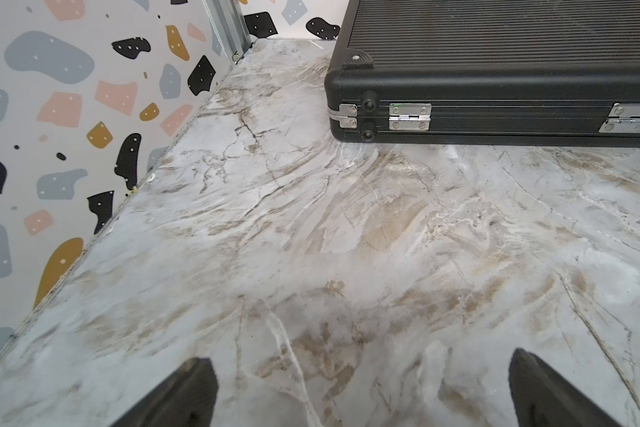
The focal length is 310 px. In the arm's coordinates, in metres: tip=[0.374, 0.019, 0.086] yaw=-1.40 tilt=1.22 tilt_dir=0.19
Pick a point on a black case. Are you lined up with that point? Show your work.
Black case: pixel (558, 57)
Going straight down, the gripper lands at: (373, 416)
Offset right in the image: about 0.144 m
Offset up in the image: about 0.193 m
Image right, in the arm's axes = (cos(yaw), sin(yaw)) = (cos(-1.40), sin(-1.40)) = (0.170, -0.985)
Image up, in the arm's axes = (-sin(yaw), cos(yaw)) = (0.985, 0.170)
Move = offset right * image right + offset up * image up = 0.144 * (0.170, -0.985) + 0.193 * (0.985, 0.170) = (0.215, -0.109) m
Target = tip + move = (0.374, 0.019) + (0.215, -0.109) = (0.589, -0.090) m
Distance to move = sqrt(0.215^2 + (-0.109)^2) = 0.241 m
Lined up (within 0.02 m)? 0.241 >= 0.02, so no
